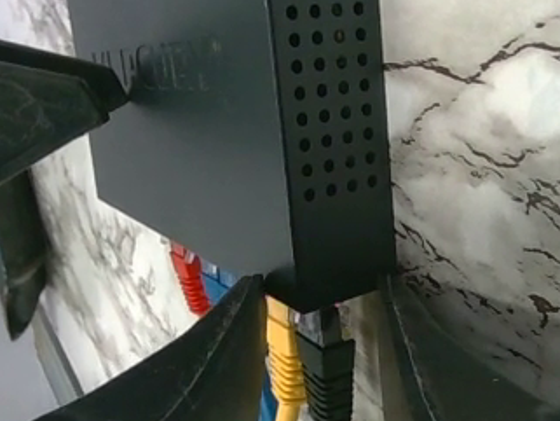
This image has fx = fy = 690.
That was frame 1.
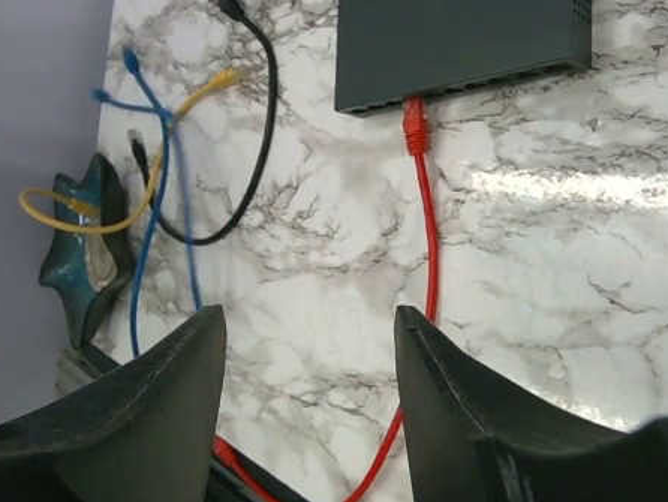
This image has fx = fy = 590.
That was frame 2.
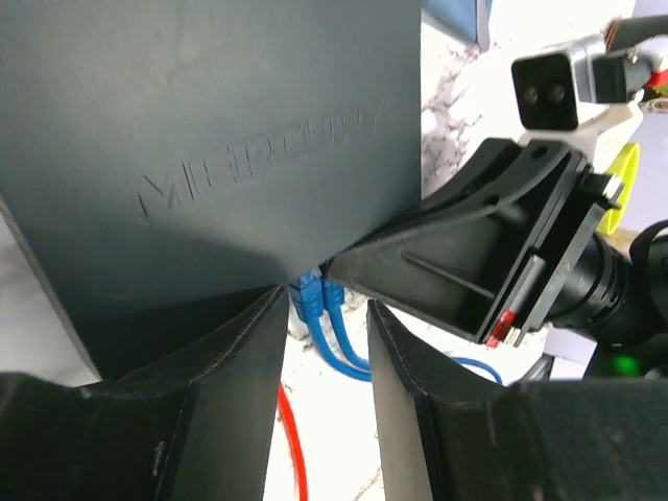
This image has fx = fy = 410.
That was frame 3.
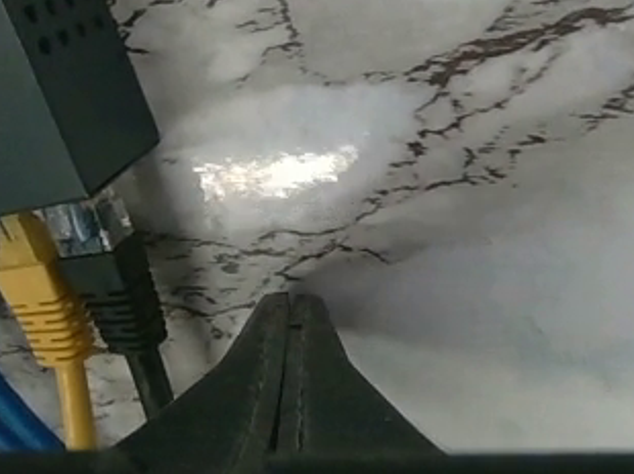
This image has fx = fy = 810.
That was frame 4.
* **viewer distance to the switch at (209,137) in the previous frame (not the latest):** 0.113m
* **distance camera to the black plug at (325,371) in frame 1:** 0.153m
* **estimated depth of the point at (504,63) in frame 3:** 0.292m
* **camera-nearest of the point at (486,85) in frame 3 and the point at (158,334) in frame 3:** the point at (158,334) in frame 3
